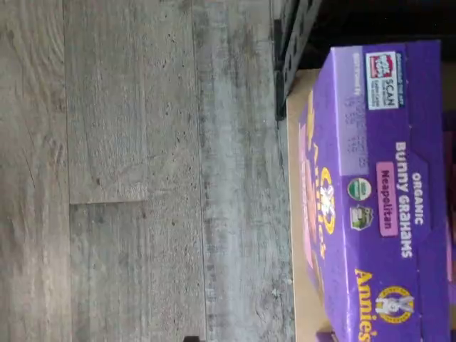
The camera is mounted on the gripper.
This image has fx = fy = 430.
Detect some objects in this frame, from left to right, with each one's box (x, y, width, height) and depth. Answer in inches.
- cardboard box: [286, 70, 45, 272]; 15.1 in
- purple cracker box: [299, 41, 151, 301]; 7.3 in

